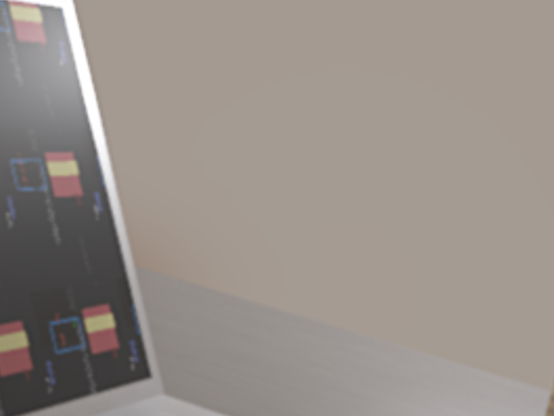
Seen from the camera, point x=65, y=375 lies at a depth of 74.6 centimetres.
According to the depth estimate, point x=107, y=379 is 77.7 centimetres from the camera.
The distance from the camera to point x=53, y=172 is 77.9 centimetres.
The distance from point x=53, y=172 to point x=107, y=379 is 10.3 centimetres.
